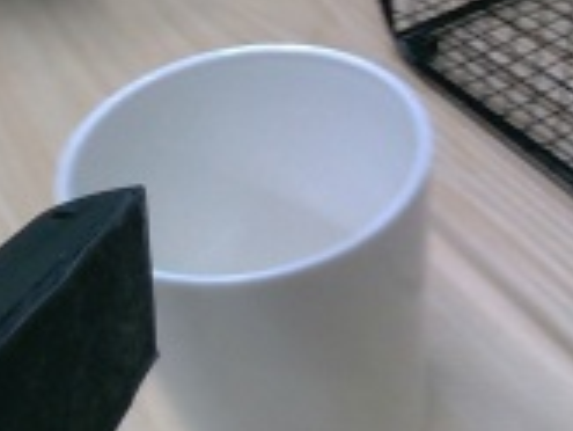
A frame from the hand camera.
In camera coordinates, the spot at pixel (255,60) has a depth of 17.7 centimeters.
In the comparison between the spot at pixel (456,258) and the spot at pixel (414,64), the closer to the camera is the spot at pixel (456,258).
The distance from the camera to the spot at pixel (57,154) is 33.0 centimeters.
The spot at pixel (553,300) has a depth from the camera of 23.8 centimeters.
